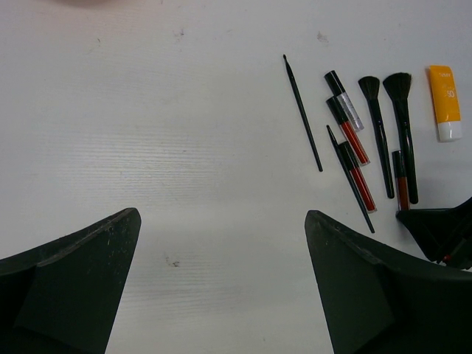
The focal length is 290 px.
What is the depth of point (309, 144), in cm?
37.9
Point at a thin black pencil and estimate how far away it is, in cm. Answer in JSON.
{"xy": [287, 66], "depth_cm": 37.7}
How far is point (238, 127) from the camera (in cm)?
35.6
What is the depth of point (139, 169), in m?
0.324
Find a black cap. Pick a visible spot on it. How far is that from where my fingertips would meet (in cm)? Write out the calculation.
Where the fingertips would meet: pixel (222, 214), depth: about 14.9 cm
Black cap: pixel (335, 84), depth: about 38.5 cm
Ahead = object depth - fingertip depth = 38.5 - 14.9 = 23.6 cm
Right of the fingertips: about 14.3 cm
Down from the fingertips: about -14.7 cm
Distance = sqrt(ahead^2 + right^2 + down^2) = sqrt(23.6^2 + 14.3^2 + (-14.7)^2) = 31.3 cm
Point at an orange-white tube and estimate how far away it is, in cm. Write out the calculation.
Pixel: (443, 86)
Opposite edges: (440, 66), (451, 141)
Size in pixels = sqrt((451 - 440)^2 + (141 - 66)^2) = 76 px
True size: about 11.5 cm
Distance = focal length * true size / size in pixels = 290 * 11.5 / 76 = 43.9 cm
